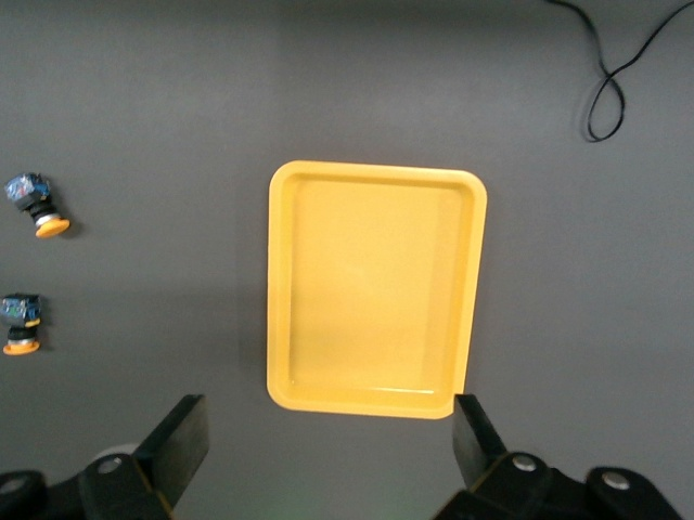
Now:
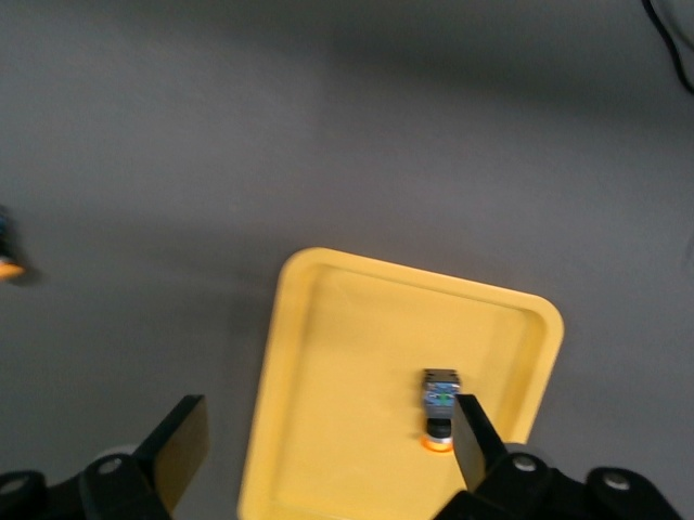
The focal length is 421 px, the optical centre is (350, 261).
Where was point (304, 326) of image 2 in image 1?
[293, 230]
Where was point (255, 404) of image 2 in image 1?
[265, 302]
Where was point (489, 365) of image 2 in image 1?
[441, 238]
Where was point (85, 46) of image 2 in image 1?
[94, 39]
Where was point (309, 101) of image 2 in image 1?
[269, 53]
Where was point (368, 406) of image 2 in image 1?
[353, 288]
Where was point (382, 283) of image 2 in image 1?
[347, 185]
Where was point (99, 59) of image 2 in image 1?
[106, 47]
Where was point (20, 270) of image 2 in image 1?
[65, 223]
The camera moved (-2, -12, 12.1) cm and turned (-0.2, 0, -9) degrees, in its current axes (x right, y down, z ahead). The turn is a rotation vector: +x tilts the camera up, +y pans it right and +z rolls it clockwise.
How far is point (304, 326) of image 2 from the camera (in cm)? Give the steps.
Same point in image 1: (293, 230)
Lens distortion: small
Without the rotation = (293, 230) rotated by (0.2, 0, 9) degrees = (299, 220)
Parallax in y = 220 - 326 = -106 px
Pixels from centre = 220 - 261 = -41 px
Depth = (focal length * move down - pixels from centre * move ahead) / parallax = (421 * (-12) - (-41) * 12.1) / (-106) = (-5052 - (-496.1)) / (-106) = -4555.9 / (-106) = 43.0 cm
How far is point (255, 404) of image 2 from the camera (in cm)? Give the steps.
Same point in image 1: (265, 302)
Lens distortion: small
Without the rotation = (265, 302) rotated by (0.2, 0, 9) degrees = (260, 287)
Parallax in y = 287 - 404 = -117 px
Pixels from centre = 287 - 261 = 26 px
Depth = (focal length * move down - pixels from centre * move ahead) / parallax = (421 * (-12) - 26 * 12.1) / (-117) = (-5052 - 314.6) / (-117) = -5366.6 / (-117) = 45.9 cm
